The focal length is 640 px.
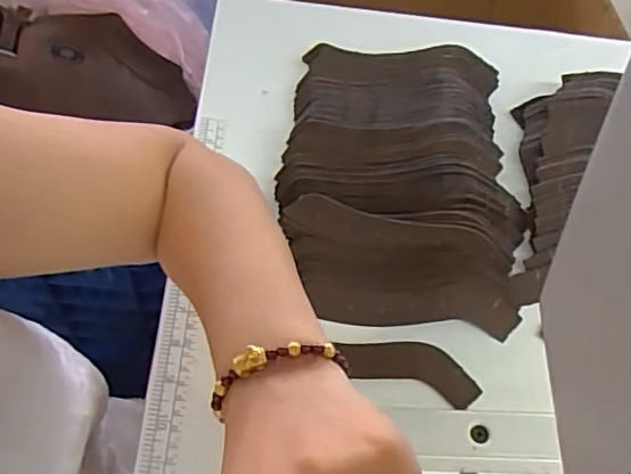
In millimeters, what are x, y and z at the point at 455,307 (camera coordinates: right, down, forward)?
(102, 51, 467)

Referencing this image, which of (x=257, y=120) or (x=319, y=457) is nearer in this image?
(x=319, y=457)

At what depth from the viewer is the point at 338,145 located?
497 millimetres

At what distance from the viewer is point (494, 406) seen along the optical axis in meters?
0.44

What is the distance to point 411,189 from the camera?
1.585 feet

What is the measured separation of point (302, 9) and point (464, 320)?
1.115ft

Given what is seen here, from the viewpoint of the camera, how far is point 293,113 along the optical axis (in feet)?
1.82

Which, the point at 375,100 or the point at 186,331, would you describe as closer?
the point at 186,331

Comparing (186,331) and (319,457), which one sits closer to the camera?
(319,457)

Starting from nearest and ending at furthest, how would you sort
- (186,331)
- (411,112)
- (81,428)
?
(81,428)
(186,331)
(411,112)

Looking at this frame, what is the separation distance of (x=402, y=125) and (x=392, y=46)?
12.5cm

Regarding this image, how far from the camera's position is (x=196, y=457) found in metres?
0.40

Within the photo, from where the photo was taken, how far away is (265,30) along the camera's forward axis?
0.60 m

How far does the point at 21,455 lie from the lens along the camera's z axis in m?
0.31

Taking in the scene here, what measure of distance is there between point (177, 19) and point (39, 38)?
0.16 m

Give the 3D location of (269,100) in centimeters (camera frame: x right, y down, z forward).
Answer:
(-4.1, -12.0, 56.2)

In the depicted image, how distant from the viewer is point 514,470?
0.40 m

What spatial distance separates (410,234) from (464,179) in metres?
0.06

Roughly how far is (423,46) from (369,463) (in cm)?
48.5

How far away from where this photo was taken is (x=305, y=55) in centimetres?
58.2

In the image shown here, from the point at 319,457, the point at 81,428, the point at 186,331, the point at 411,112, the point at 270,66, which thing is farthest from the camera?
the point at 270,66

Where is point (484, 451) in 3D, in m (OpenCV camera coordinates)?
(0.109, 0.139, 0.413)
